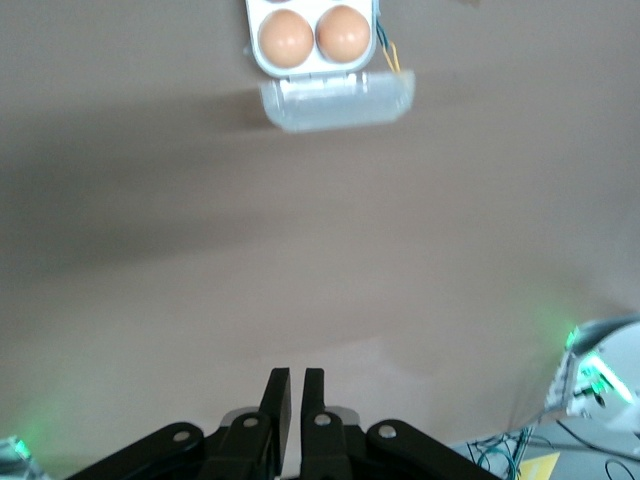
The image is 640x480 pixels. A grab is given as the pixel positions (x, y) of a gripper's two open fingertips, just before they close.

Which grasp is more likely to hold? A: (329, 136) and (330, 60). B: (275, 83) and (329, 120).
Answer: A

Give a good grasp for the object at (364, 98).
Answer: [[329, 65], [334, 130]]

